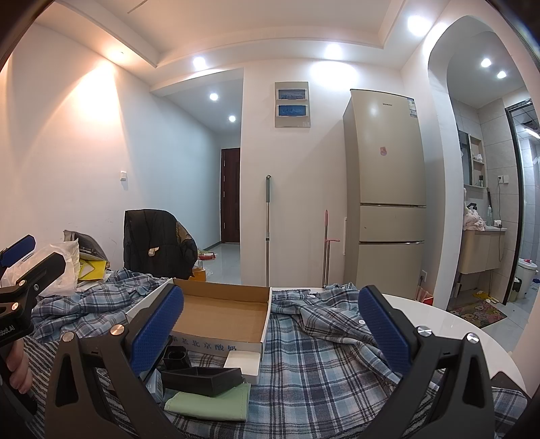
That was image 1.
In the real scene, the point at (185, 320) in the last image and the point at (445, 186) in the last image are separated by 1.8 meters, point to point.
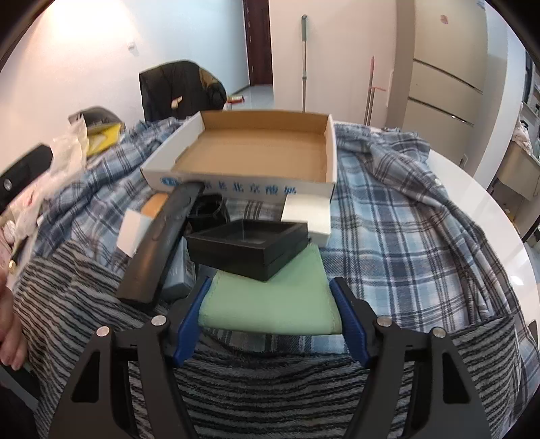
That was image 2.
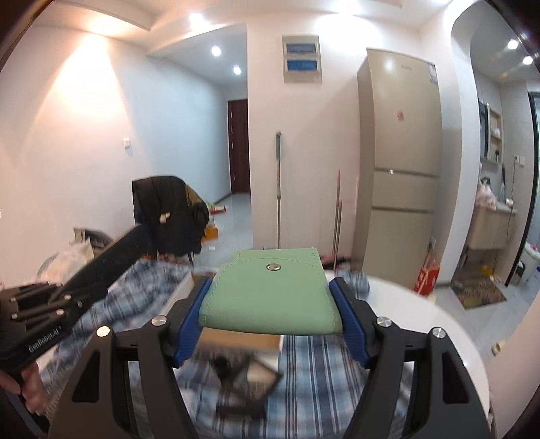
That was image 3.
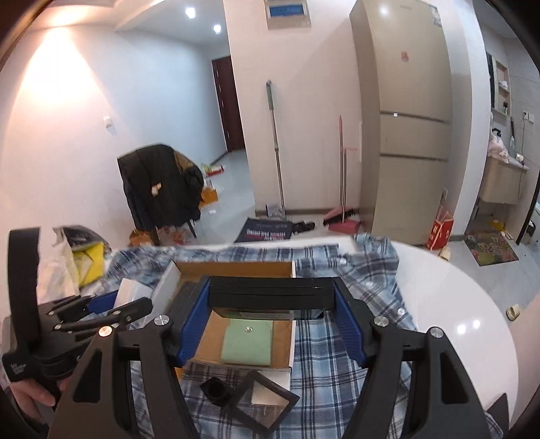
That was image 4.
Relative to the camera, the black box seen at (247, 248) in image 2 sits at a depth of 0.1 meters.
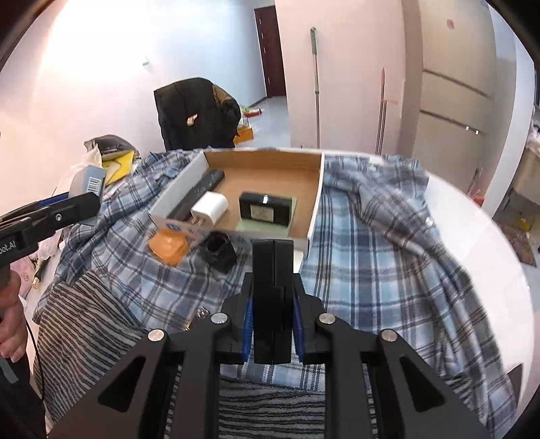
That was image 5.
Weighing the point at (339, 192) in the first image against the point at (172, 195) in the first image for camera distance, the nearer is the point at (339, 192) in the first image.
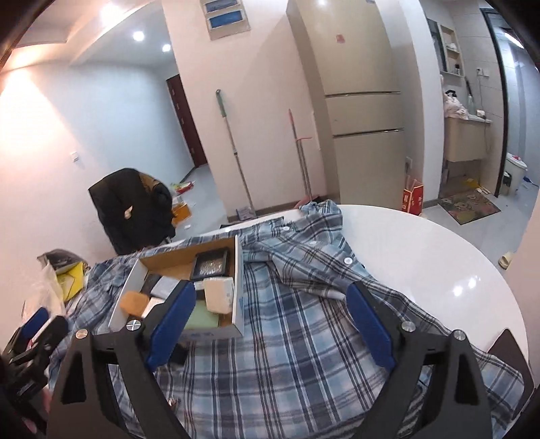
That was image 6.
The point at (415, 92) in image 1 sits 1.3 meters from the camera.
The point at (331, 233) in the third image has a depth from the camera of 1.8 meters.
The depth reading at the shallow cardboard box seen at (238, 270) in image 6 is 0.3 meters.
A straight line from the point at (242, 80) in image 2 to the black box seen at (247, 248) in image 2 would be 4.4 meters long.
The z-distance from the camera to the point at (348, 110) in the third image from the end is 1.3 meters.
